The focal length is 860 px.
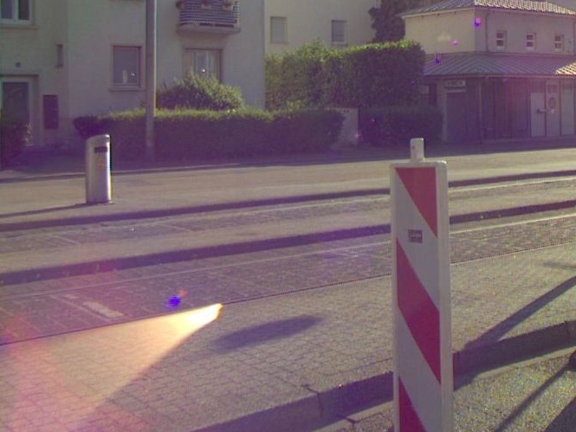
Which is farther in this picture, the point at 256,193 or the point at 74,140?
the point at 74,140

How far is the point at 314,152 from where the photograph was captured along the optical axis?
86.9ft

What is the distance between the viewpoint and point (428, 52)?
36407 mm

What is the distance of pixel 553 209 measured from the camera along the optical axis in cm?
1226

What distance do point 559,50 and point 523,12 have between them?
288 centimetres

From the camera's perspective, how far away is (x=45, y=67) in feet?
89.8

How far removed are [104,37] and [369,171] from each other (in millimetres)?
11812

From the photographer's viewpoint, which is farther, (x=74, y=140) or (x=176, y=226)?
(x=74, y=140)

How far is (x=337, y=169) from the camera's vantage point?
20700 millimetres

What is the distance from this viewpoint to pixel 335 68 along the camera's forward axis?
33.3m

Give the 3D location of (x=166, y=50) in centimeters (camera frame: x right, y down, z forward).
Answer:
(-404, -532, 2896)

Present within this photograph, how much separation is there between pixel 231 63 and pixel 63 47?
5880 millimetres

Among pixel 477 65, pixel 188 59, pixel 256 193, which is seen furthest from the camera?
pixel 477 65

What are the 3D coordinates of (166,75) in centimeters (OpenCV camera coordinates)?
(-402, -451, 2903)

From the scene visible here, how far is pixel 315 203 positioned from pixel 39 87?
51.8 feet

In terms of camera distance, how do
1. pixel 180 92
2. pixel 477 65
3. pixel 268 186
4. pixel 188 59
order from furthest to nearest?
pixel 477 65 → pixel 188 59 → pixel 180 92 → pixel 268 186

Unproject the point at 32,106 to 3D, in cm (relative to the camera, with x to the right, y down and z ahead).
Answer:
(-787, -335, 2757)

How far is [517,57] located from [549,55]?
98.6 inches

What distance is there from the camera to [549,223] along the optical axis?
1077 centimetres

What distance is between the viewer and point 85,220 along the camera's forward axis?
12706mm

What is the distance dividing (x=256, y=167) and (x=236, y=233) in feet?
39.5

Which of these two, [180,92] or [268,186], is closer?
[268,186]

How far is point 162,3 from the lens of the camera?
28655 mm
